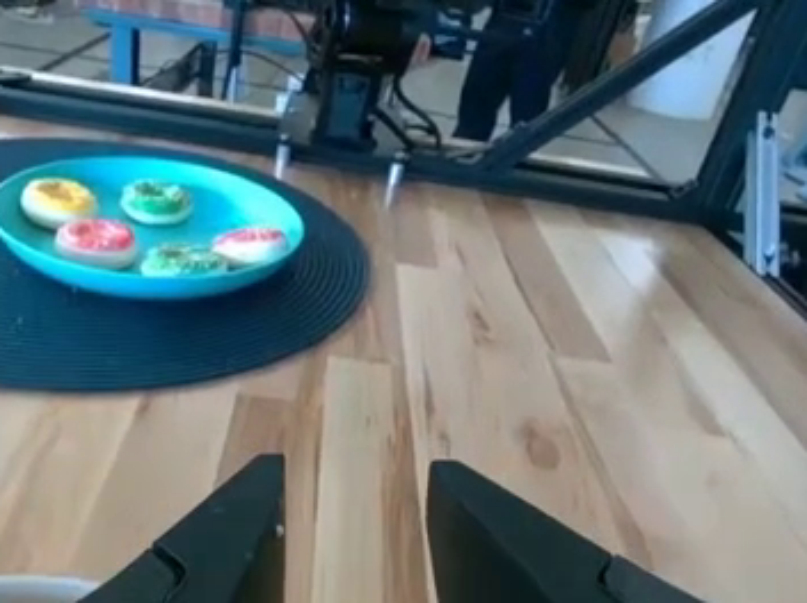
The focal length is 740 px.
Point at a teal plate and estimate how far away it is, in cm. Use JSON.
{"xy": [236, 202], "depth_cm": 54.9}
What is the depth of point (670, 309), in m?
0.54
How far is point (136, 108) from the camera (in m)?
0.74
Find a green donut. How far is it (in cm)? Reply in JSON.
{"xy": [174, 259], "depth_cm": 43.6}
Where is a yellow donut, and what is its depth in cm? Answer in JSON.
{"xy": [58, 199], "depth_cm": 49.5}
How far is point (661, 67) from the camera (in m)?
0.65
